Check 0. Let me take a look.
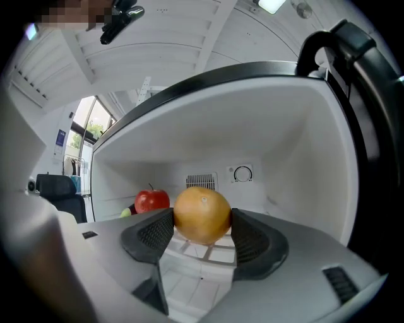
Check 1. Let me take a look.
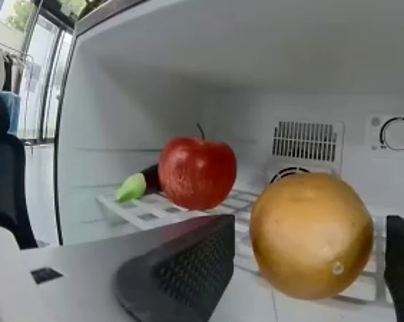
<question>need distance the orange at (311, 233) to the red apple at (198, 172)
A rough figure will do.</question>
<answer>Straight line: 143 mm.</answer>
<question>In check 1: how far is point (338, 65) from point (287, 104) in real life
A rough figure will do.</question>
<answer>Approximately 136 mm.</answer>
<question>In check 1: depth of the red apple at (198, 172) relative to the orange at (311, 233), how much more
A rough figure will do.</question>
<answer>136 mm farther.</answer>
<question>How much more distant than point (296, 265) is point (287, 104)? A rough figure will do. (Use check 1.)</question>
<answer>Looks like 191 mm.</answer>
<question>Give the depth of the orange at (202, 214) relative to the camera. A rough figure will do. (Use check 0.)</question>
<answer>It's 76 mm away.</answer>
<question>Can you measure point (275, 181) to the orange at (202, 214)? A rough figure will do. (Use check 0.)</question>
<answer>That's roughly 147 mm.</answer>
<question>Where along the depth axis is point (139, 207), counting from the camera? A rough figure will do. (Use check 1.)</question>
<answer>The depth is 231 mm.</answer>
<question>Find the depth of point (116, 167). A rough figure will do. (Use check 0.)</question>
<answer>It's roughly 198 mm from the lens.</answer>
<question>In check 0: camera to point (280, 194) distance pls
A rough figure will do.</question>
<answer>Depth: 123 mm.</answer>
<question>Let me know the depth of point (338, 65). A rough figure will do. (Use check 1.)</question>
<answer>Maybe 131 mm.</answer>
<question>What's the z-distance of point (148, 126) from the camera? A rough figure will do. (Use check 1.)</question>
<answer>Approximately 301 mm.</answer>
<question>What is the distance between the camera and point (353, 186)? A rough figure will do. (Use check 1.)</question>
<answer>Around 216 mm.</answer>
